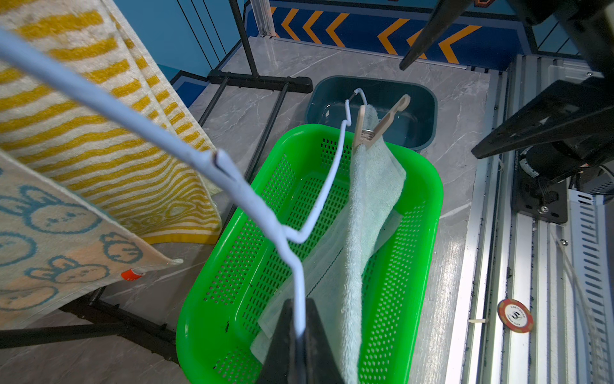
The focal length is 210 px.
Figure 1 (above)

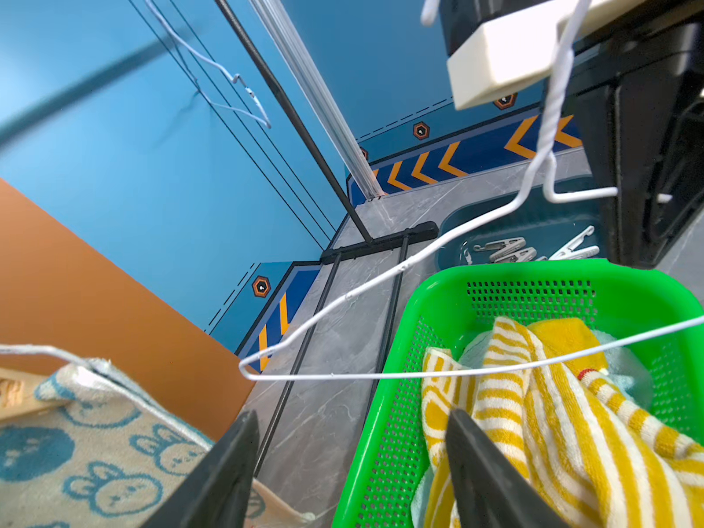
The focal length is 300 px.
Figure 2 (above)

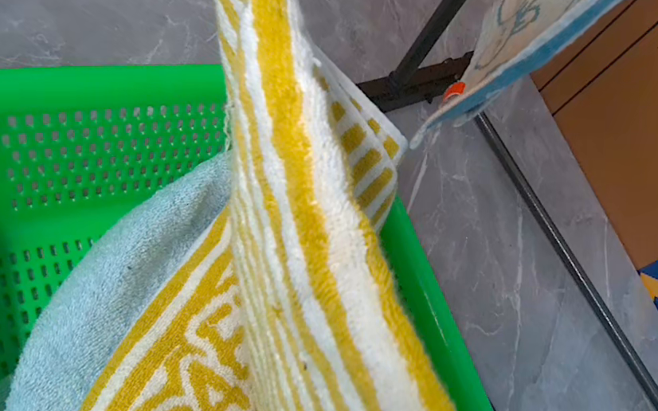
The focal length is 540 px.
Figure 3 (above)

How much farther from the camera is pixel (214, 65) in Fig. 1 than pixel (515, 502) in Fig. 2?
58.5 cm
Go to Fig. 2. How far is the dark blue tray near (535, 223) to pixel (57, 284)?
72.1 cm
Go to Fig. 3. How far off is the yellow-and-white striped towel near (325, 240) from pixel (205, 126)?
25.5 cm
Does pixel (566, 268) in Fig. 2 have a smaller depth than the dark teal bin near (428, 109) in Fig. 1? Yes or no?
yes
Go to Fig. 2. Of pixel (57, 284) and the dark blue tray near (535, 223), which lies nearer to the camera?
pixel (57, 284)
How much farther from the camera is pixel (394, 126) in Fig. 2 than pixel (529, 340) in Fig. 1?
48.7 cm
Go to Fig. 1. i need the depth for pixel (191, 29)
55.5 cm
